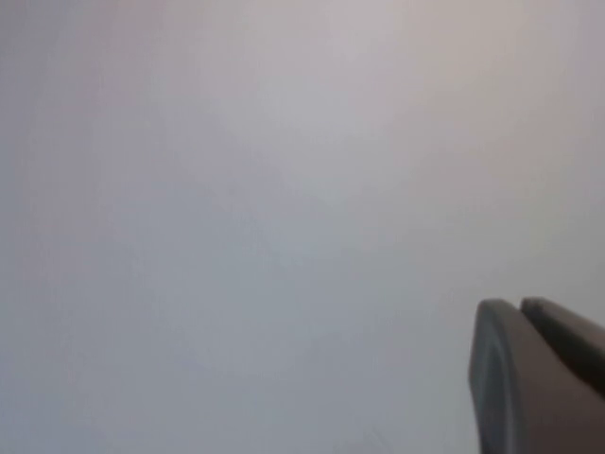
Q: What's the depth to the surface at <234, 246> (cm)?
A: ~54.8 centimetres
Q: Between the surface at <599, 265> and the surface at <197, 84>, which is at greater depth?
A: the surface at <197, 84>
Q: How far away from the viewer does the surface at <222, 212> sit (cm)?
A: ~55.7 centimetres
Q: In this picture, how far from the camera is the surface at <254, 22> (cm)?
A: ~57.5 centimetres
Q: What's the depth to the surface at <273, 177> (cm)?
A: ~55.0 centimetres
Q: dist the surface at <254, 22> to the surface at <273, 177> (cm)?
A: ~16.0 centimetres
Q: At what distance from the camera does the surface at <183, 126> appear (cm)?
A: ~58.0 centimetres
